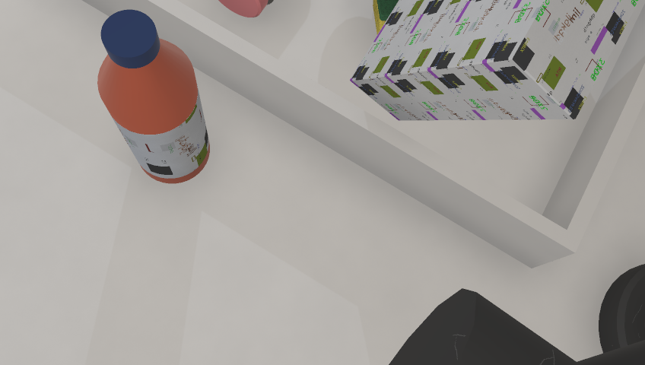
(1) Need depth of the bottle at pixel 153,98 from the camera. Roughly is fine.
Solution: 369 mm.
(2) what is distance between the bottle at pixel 153,98 and the spot at 386,26
Roughly is fine.
Solution: 205 mm.
(3) Estimate the distance that separates the spot at 534,141 and the spot at 599,291. Roughly is fine.
Solution: 141 mm.
(4) Say the depth of the spot at 241,362. Roughly is fine.
Solution: 473 mm.
(5) Which one is closer to the lens, the spot at 386,26 or the spot at 513,71, in this image?
Solution: The spot at 513,71.
(6) Depth estimate for the spot at 431,99, please. Roughly is fine.
Solution: 423 mm.
